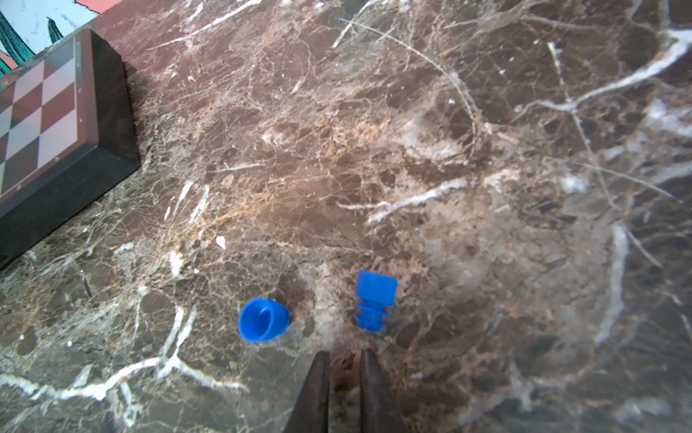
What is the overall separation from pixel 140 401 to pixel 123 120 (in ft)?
0.596

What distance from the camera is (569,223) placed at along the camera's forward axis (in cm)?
9.4

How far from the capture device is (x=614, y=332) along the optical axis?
81mm

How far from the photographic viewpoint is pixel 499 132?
0.112 meters

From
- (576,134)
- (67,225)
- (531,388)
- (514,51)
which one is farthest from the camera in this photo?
(67,225)

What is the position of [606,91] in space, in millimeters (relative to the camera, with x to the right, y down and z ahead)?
(115, -53, 105)

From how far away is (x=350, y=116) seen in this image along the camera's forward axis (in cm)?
13.9

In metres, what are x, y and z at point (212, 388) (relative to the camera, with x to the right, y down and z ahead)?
(-0.060, 0.071, 0.112)

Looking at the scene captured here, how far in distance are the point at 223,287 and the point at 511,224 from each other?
0.452ft

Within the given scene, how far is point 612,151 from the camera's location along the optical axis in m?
0.097

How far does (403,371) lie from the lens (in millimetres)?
94

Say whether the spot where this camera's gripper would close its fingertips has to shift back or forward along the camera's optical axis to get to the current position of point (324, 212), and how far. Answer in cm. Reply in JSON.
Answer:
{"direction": "forward", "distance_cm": 2.9}

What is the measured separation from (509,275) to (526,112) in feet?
0.236

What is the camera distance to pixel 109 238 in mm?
161

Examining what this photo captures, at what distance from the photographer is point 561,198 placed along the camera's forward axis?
0.319 feet

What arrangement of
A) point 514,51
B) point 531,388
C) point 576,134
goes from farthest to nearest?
1. point 514,51
2. point 576,134
3. point 531,388

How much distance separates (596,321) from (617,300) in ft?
0.033

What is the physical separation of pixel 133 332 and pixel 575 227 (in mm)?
216

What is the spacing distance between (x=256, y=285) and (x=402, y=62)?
141 millimetres

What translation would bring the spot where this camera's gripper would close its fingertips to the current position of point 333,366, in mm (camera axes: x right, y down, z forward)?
(-4, 5, 6)

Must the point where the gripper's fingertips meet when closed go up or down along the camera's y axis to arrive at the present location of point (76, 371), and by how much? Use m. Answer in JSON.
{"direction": "down", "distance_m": 0.027}

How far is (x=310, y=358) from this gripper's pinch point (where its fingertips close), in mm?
17

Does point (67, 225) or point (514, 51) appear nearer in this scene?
point (514, 51)

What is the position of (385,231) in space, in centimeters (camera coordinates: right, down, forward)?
(2.0, 0.4, 11.2)

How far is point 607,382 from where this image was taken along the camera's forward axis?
3.05 inches

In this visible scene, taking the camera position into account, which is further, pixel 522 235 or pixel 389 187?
pixel 389 187

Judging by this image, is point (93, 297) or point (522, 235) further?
point (93, 297)
